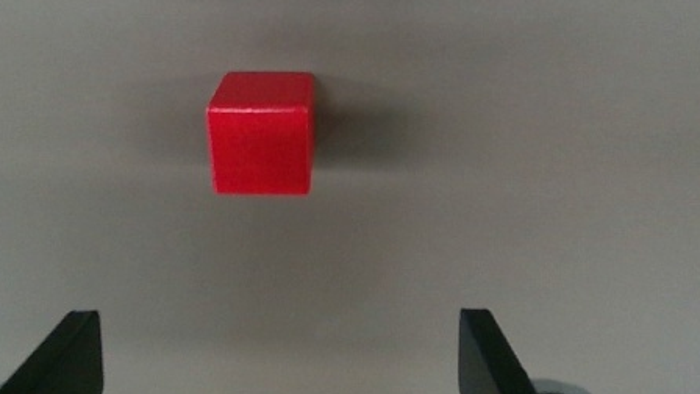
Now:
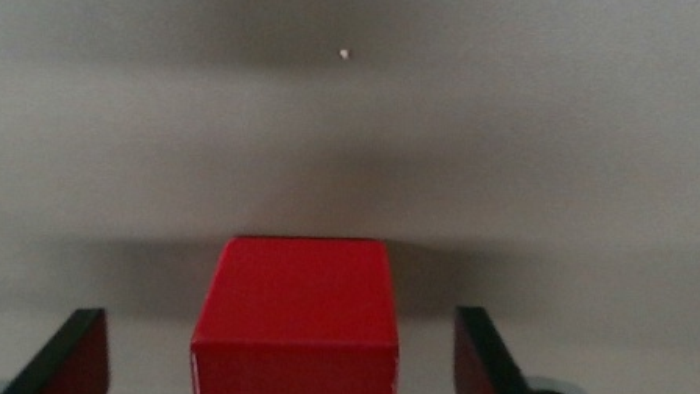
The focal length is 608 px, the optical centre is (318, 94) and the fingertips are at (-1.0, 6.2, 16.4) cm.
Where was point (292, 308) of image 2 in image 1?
[259, 94]
